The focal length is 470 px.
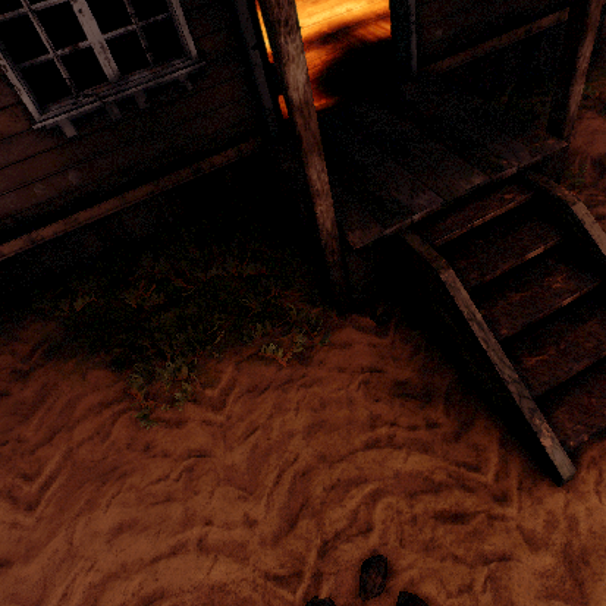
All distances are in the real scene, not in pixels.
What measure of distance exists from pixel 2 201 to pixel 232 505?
3.16 meters

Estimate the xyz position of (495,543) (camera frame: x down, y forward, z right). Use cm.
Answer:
(143, 299, 116)

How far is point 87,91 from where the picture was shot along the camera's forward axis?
3.73 meters

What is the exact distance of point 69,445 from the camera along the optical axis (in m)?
3.65

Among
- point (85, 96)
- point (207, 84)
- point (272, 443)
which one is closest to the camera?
point (272, 443)

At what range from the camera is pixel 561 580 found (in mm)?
2834

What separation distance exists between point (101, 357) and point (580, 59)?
4.48 metres

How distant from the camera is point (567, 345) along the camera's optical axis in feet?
10.9

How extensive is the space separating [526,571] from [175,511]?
2.16 meters

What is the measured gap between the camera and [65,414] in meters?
3.87

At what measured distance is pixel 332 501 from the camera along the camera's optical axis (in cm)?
321

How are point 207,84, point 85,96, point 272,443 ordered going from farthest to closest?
point 207,84, point 85,96, point 272,443

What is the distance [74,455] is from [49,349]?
1171 millimetres

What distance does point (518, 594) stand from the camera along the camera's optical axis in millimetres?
2812

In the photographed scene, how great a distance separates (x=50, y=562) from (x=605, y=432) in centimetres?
370

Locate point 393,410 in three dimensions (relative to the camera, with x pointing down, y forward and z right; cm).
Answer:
(76, 354, 67)

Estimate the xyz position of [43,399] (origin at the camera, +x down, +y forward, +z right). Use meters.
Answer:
(0.78, 4.00, -2.15)

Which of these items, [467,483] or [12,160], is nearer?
[467,483]

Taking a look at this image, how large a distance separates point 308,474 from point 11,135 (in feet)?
11.4

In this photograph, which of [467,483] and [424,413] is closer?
[467,483]

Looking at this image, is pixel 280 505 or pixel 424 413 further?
pixel 424 413

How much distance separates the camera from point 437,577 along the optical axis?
295 cm

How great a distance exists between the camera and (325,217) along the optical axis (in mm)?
3215
